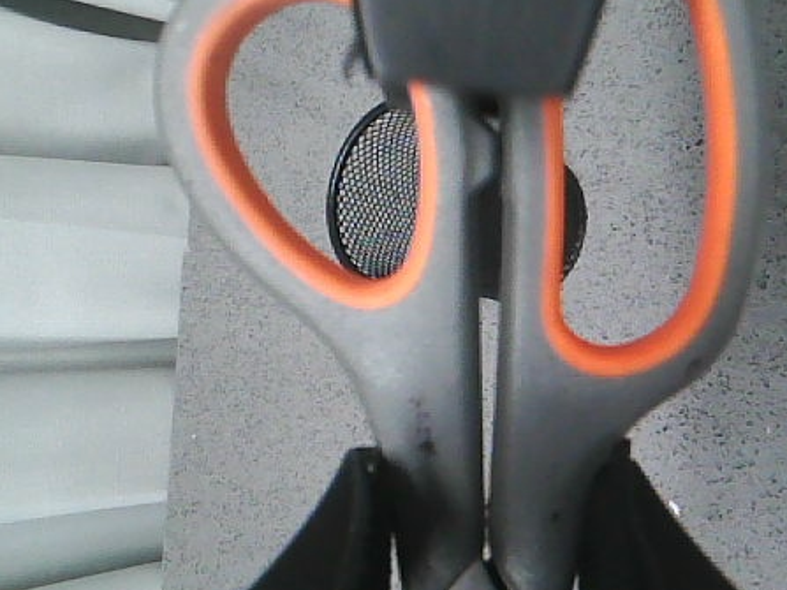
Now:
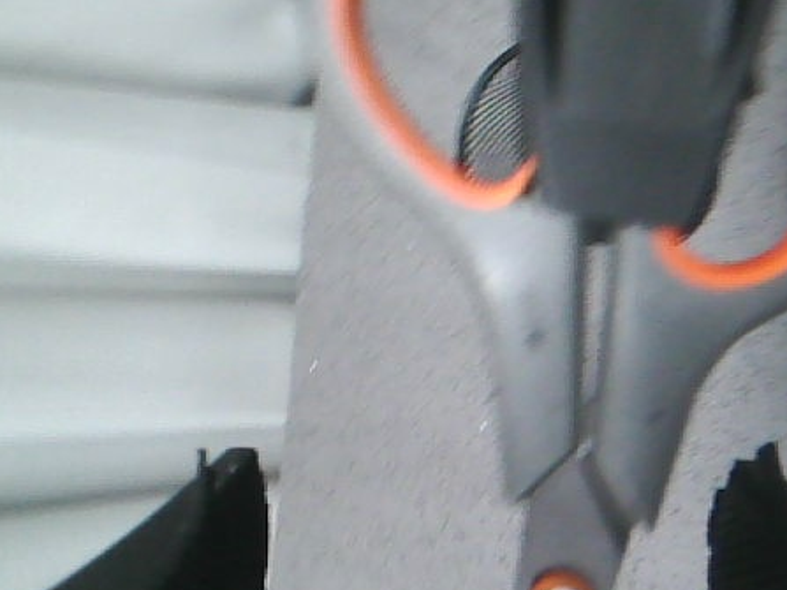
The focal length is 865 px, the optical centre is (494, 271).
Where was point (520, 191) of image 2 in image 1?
moved
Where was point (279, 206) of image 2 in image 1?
[155, 268]
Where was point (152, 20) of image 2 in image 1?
[14, 80]
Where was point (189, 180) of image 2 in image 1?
[54, 244]
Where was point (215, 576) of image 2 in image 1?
on the gripper
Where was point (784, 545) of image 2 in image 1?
on the gripper
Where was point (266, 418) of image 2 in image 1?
[145, 492]
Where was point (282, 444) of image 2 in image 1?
[163, 519]
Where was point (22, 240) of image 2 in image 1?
out of view
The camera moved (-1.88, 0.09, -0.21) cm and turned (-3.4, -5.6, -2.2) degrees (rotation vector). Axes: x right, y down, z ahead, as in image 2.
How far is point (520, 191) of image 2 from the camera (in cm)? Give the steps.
Same point in image 1: it moved, so can't triangulate
Depth ≈ 10.5 cm
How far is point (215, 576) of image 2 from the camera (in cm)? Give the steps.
Same point in image 1: it moves with the camera, so can't triangulate
Depth ≈ 9.8 cm
